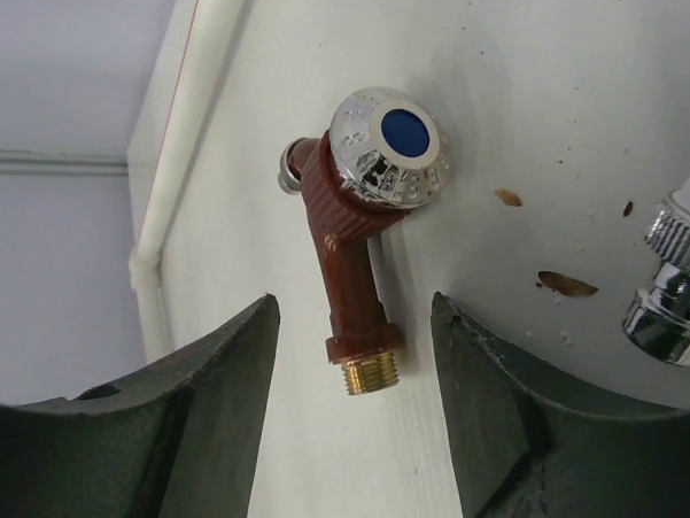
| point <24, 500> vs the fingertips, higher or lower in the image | lower |
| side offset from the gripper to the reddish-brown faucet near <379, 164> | 7 millimetres to the right |
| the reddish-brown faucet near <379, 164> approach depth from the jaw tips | 15 millimetres |
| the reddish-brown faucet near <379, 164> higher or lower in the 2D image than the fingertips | higher |
